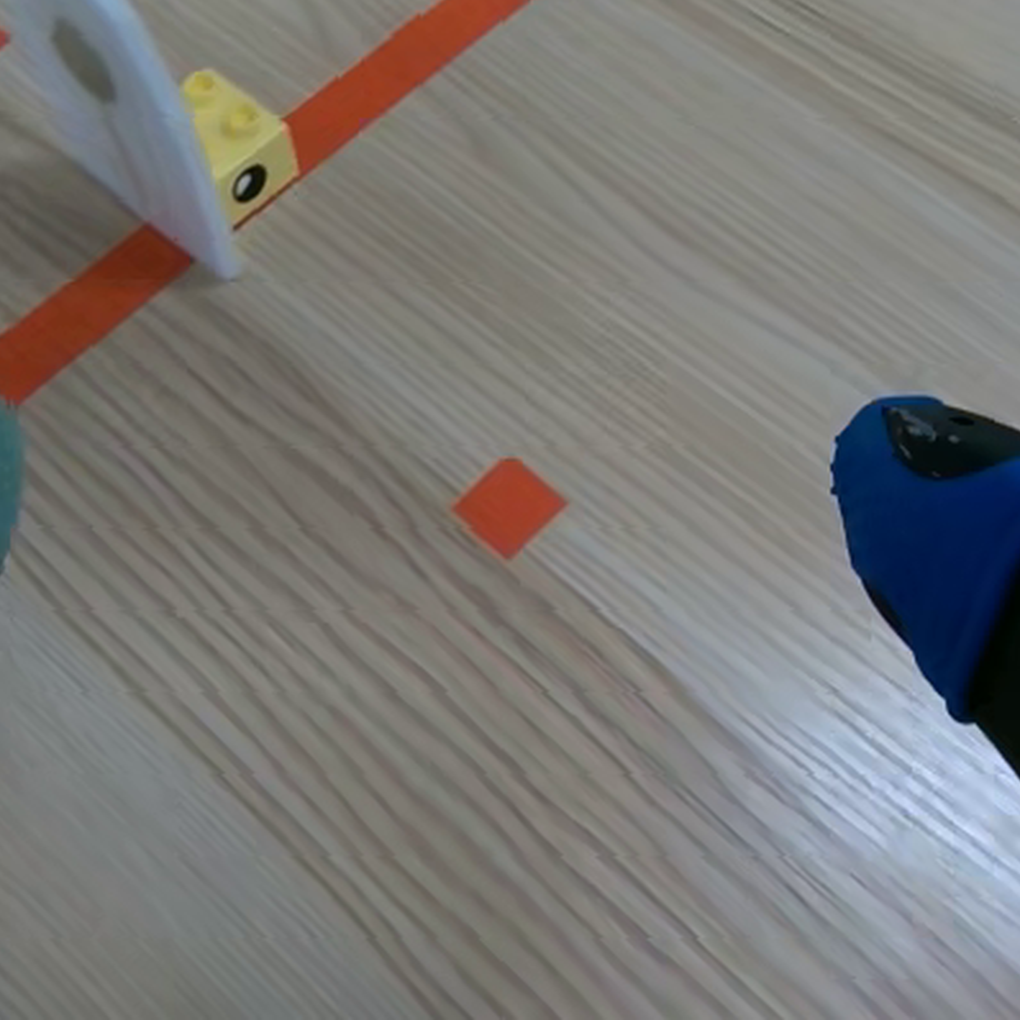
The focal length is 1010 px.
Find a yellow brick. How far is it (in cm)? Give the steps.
Location: (237, 142)
Endpoints: (222, 75), (266, 201)
Apparent size = √((266 - 222)² + (201 - 75)²) = 133 px
Real size ≈ 3.4 cm
Distance = focal length · real size / apparent size = 1010 · 3.4 / 133 = 25.8 cm
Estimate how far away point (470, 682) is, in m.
0.22
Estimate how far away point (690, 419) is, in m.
0.24
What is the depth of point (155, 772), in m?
0.21
